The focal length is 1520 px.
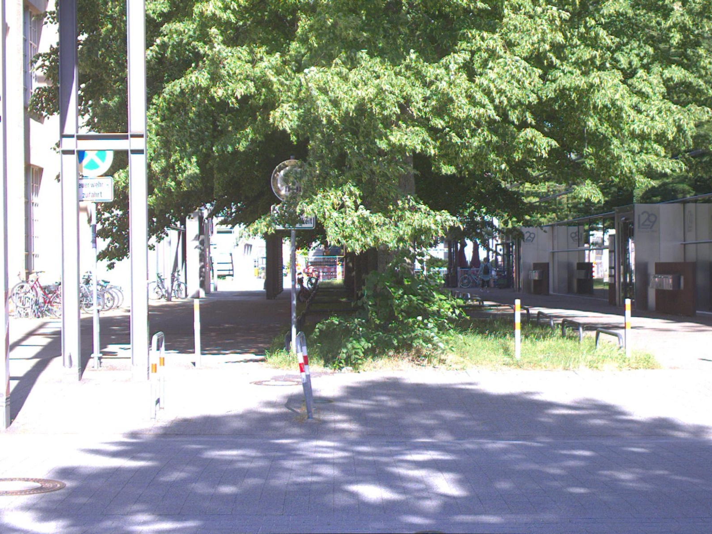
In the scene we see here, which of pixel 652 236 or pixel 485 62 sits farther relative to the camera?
pixel 652 236

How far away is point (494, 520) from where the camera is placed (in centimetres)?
948

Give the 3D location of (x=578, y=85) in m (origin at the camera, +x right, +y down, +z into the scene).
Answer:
(2.90, -2.35, 19.83)

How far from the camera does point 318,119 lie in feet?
59.2

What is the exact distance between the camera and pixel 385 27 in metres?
18.2

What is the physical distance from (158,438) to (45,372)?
609cm

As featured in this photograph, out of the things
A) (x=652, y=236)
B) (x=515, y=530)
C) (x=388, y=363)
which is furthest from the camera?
(x=652, y=236)

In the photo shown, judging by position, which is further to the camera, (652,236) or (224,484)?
(652,236)

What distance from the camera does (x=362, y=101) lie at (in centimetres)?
1757

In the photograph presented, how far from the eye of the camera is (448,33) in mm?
18604

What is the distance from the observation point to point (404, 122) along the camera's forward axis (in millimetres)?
18027

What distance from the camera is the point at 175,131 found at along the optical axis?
2212cm

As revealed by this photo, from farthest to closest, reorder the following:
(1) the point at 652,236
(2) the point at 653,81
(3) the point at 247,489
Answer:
(1) the point at 652,236, (2) the point at 653,81, (3) the point at 247,489

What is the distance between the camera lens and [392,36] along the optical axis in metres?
17.8

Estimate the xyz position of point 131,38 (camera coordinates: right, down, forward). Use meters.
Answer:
(-3.20, -3.25, 21.80)

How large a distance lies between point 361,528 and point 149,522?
135 centimetres

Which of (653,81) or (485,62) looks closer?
(485,62)

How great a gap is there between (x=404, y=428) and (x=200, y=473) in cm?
395

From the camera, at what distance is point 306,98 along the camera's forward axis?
63.9ft

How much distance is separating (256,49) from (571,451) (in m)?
7.76

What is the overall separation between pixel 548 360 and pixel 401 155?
11.4ft

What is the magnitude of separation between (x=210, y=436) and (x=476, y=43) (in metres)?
6.84

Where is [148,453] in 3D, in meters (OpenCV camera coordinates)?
(-1.73, 1.54, 12.73)
